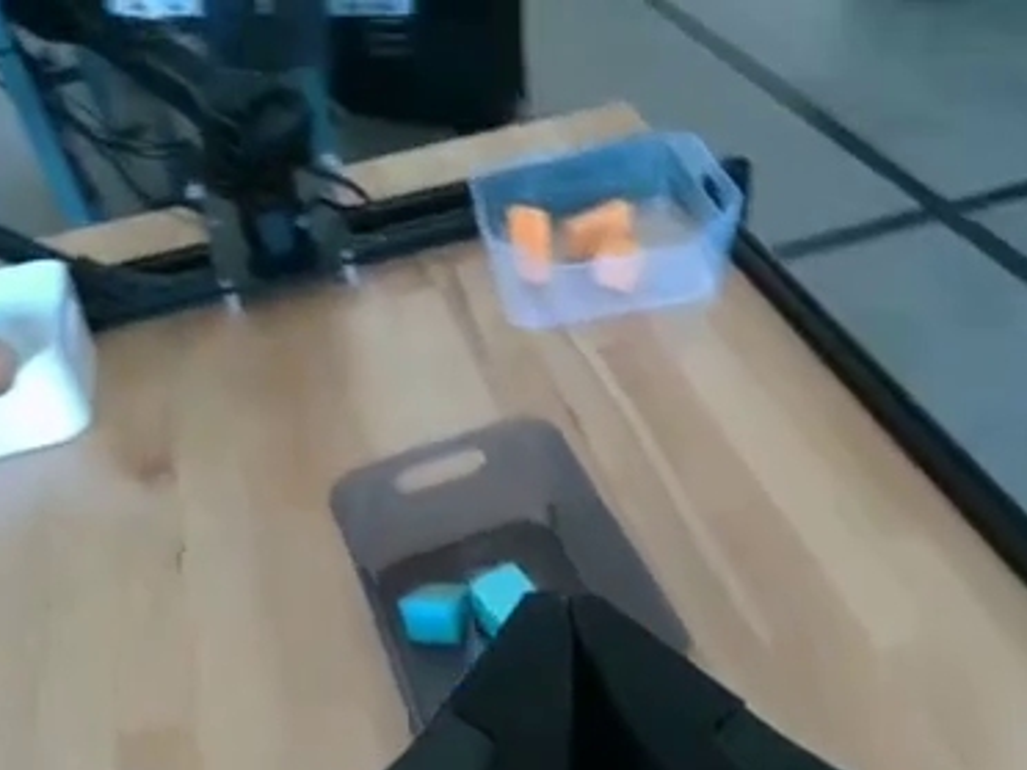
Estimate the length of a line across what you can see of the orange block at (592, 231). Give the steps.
True size ≈ 6.5 cm
Opposite edges: (566, 244), (633, 213)
Apparent size = √((633 − 566)² + (244 − 213)²) = 74 px
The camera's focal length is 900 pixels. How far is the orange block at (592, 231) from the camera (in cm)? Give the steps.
Distance = focal length × true size / apparent size = 900 × 6.5 / 74 = 79.1 cm
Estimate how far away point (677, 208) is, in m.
0.817
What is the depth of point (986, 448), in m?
1.719
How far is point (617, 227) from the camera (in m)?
0.767
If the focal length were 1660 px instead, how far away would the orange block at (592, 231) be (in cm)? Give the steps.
Distance = focal length × true size / apparent size = 1660 × 6.5 / 74 = 145.8 cm
